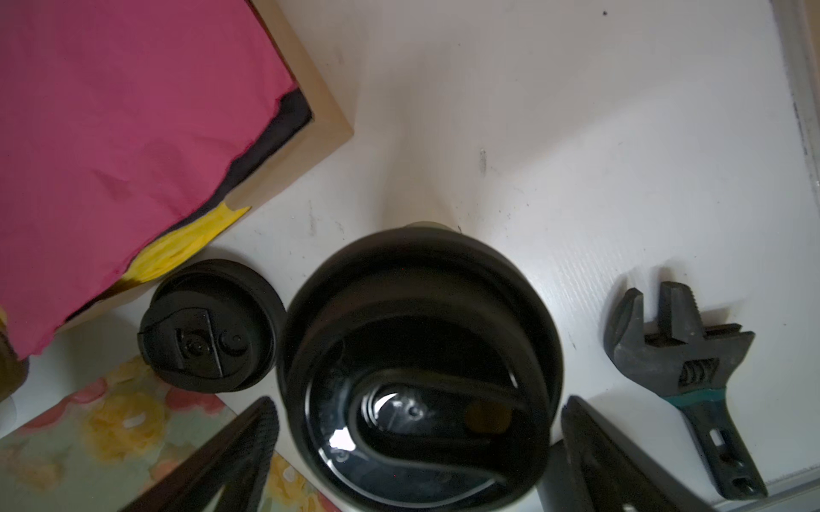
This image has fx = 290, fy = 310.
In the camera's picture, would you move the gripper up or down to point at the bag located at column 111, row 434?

down

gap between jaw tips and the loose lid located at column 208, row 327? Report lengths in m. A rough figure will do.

0.16

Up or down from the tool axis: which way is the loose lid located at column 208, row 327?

down

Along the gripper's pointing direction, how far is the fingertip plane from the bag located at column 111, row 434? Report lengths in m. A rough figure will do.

0.04

